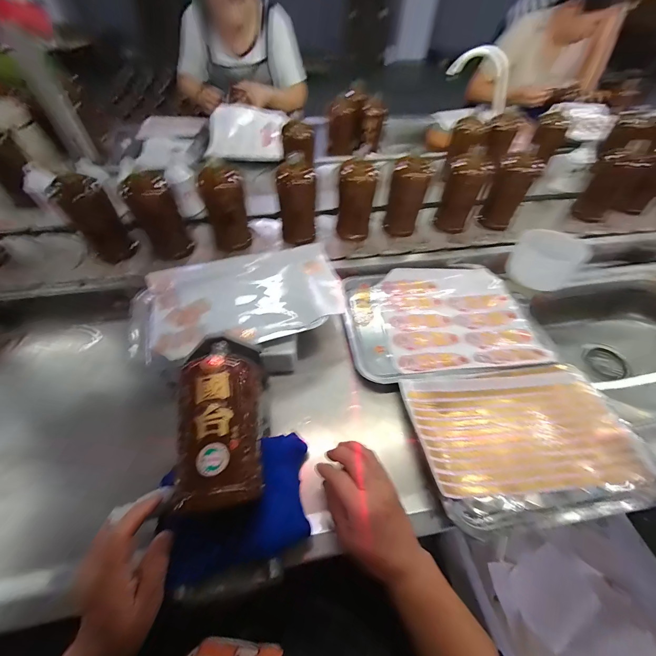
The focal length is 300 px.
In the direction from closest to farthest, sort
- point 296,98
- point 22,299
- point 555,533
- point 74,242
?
point 22,299 < point 74,242 < point 555,533 < point 296,98

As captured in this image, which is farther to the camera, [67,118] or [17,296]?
[67,118]

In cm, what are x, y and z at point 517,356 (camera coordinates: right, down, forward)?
(32.1, 4.8, 50.2)

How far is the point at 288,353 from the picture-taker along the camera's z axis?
1.523 feet

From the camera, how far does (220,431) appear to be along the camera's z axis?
0.292 meters

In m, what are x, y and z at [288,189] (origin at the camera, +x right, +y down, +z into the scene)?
(-0.078, -0.271, 0.582)

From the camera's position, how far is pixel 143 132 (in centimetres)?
96.7

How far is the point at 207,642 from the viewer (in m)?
0.294

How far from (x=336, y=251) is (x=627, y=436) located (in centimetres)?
55.9

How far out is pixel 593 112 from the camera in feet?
3.714

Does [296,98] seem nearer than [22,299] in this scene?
No

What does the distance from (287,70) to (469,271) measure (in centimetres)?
105.7

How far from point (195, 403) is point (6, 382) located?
1.332ft

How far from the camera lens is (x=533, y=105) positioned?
4.057ft

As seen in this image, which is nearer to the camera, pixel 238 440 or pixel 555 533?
pixel 238 440

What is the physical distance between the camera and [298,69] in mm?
1108

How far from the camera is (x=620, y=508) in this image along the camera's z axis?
349 mm

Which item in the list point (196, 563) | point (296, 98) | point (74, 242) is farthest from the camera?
point (296, 98)

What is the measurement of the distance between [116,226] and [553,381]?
85.8 centimetres

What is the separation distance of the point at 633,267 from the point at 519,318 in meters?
0.385

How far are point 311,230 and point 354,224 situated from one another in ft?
0.320

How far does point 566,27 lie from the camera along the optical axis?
3.585 feet

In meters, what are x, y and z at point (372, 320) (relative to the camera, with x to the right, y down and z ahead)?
(0.084, -0.014, 0.559)
